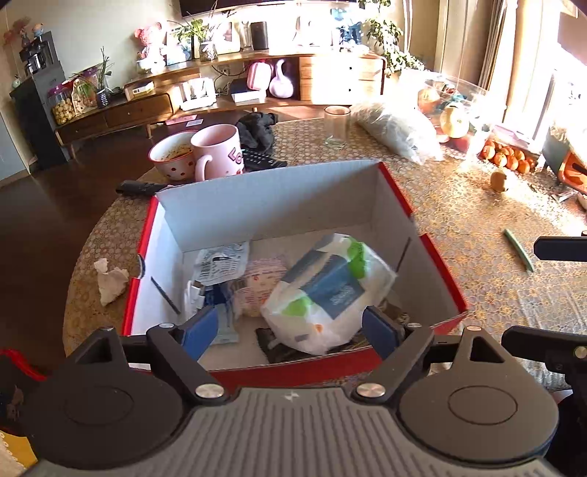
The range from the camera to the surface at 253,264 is 30.0 cm.
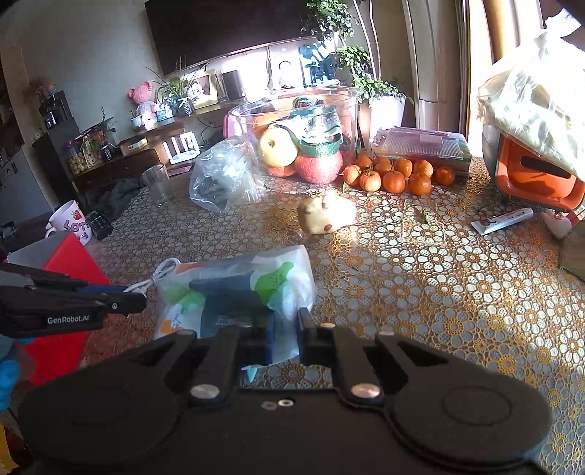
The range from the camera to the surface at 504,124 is 24.0 cm.
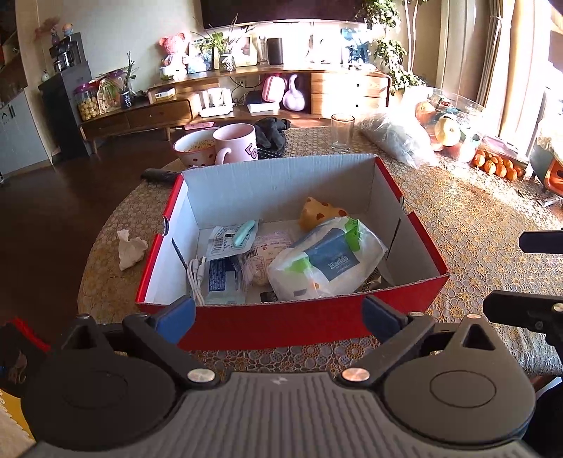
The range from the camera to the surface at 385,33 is 129.3 cm.
